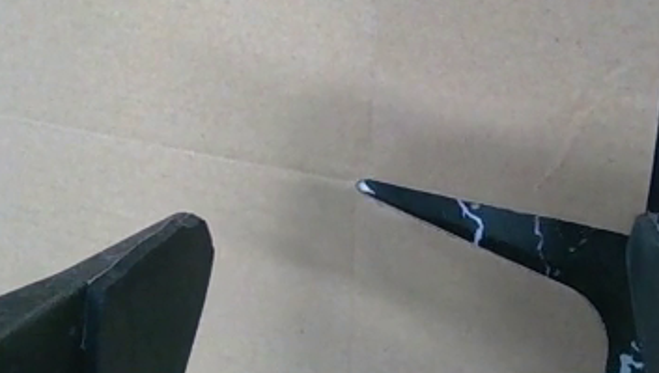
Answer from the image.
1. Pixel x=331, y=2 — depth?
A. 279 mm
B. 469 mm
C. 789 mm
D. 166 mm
D. 166 mm
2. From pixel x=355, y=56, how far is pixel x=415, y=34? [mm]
14 mm
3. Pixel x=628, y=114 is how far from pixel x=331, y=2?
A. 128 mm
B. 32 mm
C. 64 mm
C. 64 mm
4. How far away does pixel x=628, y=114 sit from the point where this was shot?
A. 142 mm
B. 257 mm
A. 142 mm
